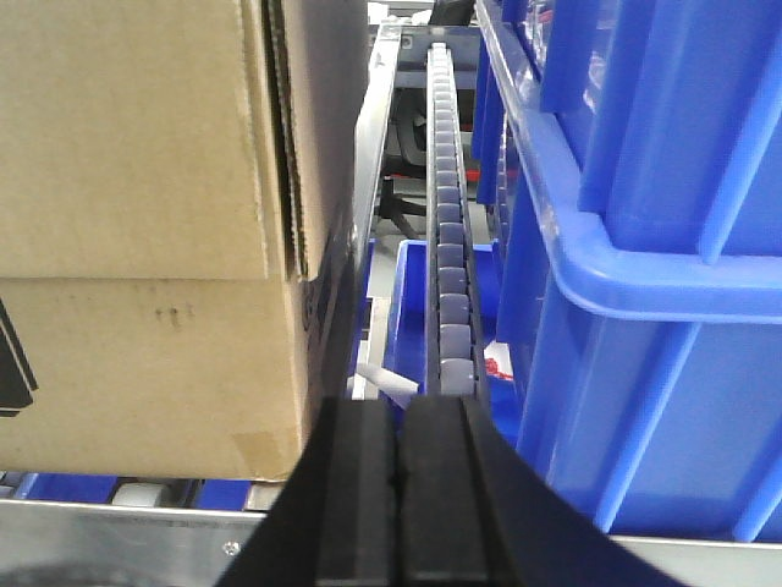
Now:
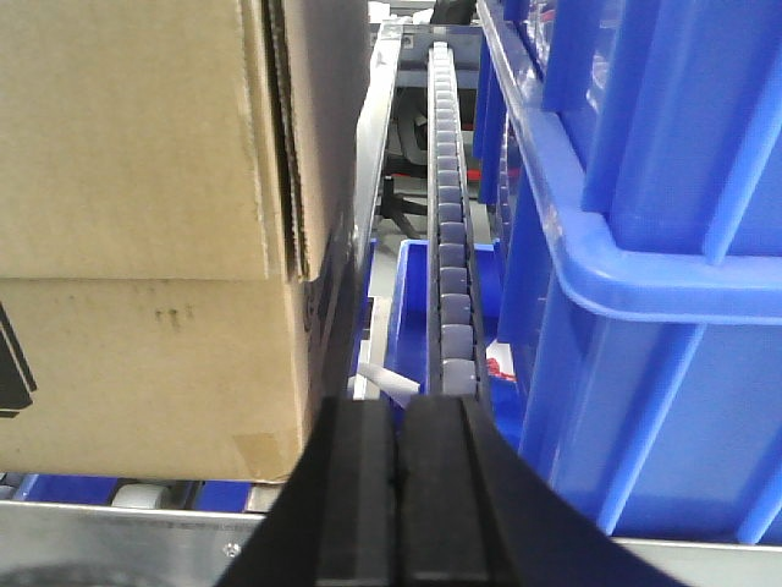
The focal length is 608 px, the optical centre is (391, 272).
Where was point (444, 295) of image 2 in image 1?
[443, 295]
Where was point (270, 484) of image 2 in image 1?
[270, 483]
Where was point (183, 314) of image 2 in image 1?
[184, 314]
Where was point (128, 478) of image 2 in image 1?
[128, 477]
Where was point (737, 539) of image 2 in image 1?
[733, 537]
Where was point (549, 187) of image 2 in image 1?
[546, 187]
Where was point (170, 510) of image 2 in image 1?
[169, 509]
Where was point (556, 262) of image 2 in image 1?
[553, 262]
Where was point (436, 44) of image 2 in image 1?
[435, 45]
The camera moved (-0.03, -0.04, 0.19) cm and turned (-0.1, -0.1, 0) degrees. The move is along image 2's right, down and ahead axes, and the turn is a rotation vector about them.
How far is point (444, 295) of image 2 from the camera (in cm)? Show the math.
In image 1: (443, 295)
Lens distortion: small
Corrected for the turn = (443, 295) rotated by (0.1, 0.1, 0) degrees = (444, 294)
Parallax in y = 294 − 295 = -1 px, too small to triangulate
Estimated depth ≈ 47.6 cm
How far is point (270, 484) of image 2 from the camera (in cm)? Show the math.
In image 1: (270, 483)
Lens distortion: small
Corrected for the turn = (270, 483) rotated by (0.1, 0.1, 0) degrees = (271, 482)
Parallax in y = 482 − 484 = -2 px, too small to triangulate
Estimated depth ≈ 29.9 cm
